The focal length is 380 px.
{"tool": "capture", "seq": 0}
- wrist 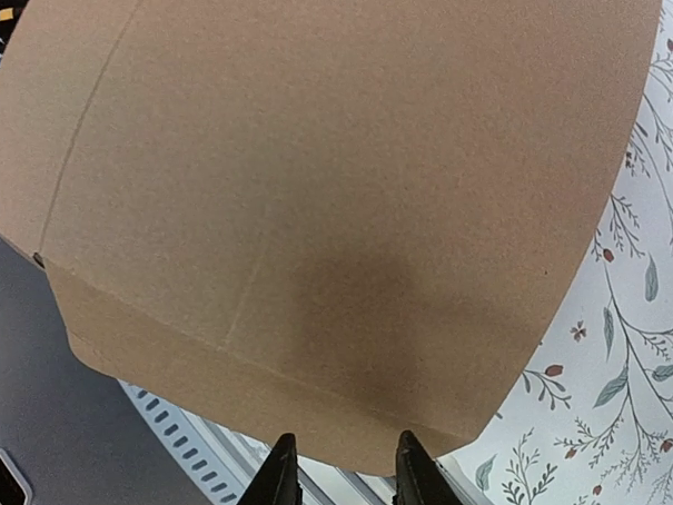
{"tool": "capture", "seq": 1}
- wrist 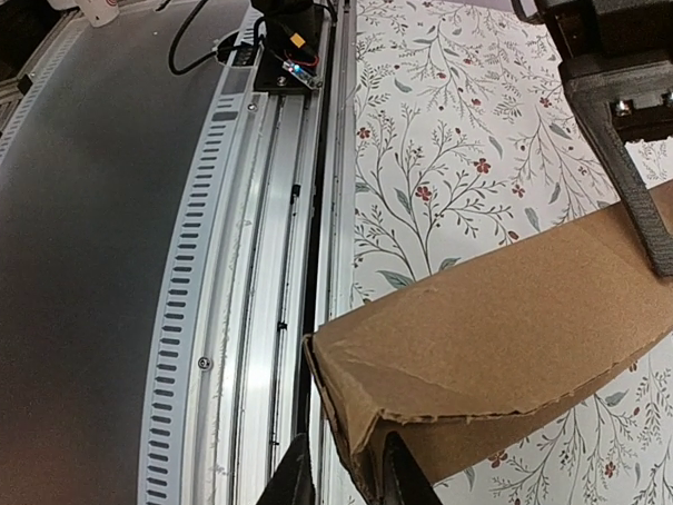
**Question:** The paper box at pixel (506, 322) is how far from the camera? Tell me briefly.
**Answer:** I'd estimate 10.0 centimetres.

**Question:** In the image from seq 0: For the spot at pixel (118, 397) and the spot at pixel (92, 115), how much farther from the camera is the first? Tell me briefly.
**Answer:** 15.1 centimetres more distance.

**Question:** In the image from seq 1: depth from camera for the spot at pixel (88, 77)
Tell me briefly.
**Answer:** Somewhere near 44.7 centimetres.

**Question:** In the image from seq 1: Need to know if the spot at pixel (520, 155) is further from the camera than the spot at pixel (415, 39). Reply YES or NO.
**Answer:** NO.

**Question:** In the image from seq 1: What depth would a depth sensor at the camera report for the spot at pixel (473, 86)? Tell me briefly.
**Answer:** Around 41.9 centimetres.

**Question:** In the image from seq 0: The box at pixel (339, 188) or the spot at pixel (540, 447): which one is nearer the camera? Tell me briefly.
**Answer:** The box at pixel (339, 188) is nearer the lens.

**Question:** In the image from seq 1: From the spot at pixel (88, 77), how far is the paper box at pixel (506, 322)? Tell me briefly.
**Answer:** Straight line: 61.7 centimetres.

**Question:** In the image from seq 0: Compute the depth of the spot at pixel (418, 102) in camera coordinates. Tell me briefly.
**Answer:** The spot at pixel (418, 102) sits about 9.7 centimetres away.

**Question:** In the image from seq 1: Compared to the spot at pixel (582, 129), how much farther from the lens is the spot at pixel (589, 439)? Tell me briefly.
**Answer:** 14.1 centimetres, approximately.

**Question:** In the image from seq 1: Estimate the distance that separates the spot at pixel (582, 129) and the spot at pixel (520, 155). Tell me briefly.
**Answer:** That's roughly 29.1 centimetres.

